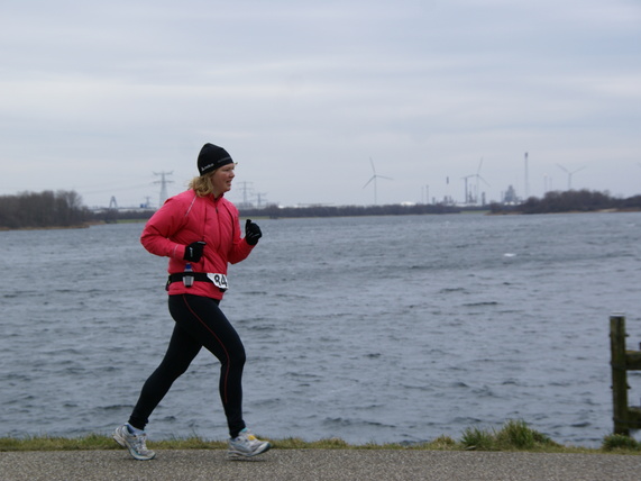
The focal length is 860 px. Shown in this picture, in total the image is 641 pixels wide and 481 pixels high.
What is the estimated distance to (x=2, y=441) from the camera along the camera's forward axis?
697 centimetres

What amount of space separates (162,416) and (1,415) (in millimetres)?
3133

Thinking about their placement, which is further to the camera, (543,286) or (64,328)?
(543,286)

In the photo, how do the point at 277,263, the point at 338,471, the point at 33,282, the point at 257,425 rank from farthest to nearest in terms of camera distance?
the point at 277,263, the point at 33,282, the point at 257,425, the point at 338,471

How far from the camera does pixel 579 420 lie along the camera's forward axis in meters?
14.0

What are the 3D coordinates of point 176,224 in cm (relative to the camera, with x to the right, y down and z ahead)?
(-99, -11, 594)

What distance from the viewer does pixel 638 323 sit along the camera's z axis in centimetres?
2449

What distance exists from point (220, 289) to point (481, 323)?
21055 mm

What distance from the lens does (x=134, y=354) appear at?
2175cm

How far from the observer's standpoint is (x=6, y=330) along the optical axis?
1119 inches

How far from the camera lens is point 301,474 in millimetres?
5534

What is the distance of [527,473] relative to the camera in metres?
5.53

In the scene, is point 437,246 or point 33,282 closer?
point 33,282

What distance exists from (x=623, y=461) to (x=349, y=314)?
23.3 metres

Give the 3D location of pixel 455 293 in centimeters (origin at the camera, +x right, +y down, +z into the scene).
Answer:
(557, 221, 3582)

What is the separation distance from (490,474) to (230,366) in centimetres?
187

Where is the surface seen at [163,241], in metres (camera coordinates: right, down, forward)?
(-1.06, 0.00, 5.82)

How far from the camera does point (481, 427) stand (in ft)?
44.4

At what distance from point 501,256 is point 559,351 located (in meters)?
41.3

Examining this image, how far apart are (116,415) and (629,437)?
1023 centimetres

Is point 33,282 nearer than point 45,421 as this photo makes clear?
No

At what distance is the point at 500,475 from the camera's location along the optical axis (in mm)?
5477

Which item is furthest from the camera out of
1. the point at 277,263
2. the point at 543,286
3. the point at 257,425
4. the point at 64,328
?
the point at 277,263
